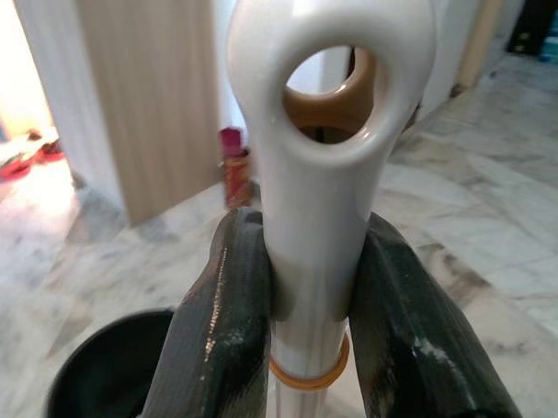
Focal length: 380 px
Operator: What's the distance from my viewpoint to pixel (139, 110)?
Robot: 108.7 centimeters
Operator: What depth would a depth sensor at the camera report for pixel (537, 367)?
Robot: 88.2 centimeters
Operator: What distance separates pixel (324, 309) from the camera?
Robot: 8.2 centimeters
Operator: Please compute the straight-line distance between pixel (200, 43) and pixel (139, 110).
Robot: 29.0 centimeters
